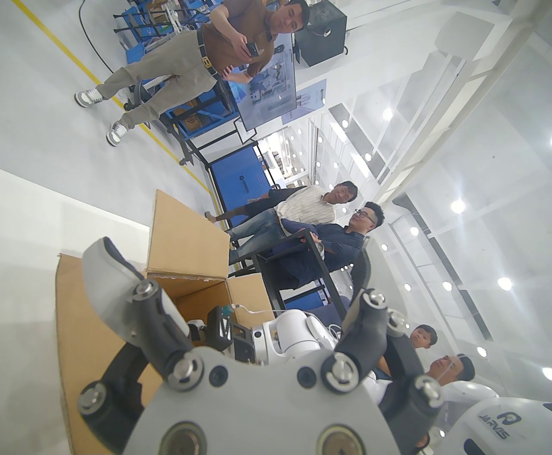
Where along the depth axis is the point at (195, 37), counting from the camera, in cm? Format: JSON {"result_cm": 125.3}
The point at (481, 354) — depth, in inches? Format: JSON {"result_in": 168.5}
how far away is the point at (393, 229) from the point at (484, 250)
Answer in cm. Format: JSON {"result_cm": 237.2}
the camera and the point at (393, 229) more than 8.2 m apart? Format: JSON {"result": false}
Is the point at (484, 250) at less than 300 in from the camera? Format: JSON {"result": true}
